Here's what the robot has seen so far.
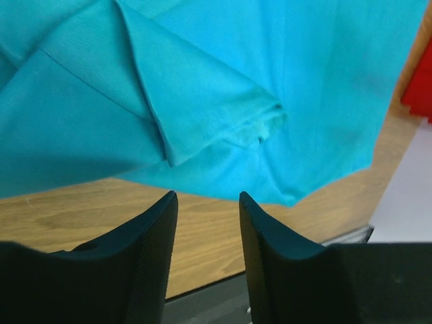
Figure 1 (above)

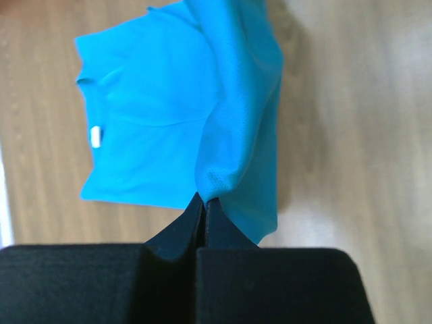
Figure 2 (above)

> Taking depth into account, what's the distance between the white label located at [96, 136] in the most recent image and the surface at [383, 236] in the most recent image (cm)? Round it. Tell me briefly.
About 34 centimeters apart.
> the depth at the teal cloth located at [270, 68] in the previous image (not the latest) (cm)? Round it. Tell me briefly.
That's 22 centimeters.
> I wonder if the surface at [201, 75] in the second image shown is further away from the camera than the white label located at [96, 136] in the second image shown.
no
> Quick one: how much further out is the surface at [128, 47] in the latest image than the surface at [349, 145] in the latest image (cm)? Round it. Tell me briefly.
The surface at [128, 47] in the latest image sits 9 centimeters further back.
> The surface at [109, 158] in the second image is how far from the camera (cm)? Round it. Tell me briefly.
Roughly 34 centimeters from the viewpoint.
